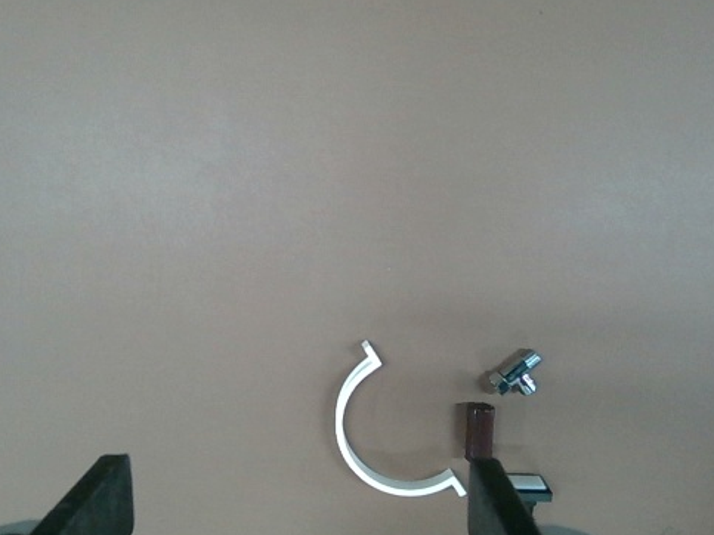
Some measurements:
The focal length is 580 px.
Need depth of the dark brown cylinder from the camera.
Around 62.3 centimeters.
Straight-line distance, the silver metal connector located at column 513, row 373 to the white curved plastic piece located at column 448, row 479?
Around 13.8 centimeters.
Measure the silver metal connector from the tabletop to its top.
Around 2.1 centimeters.
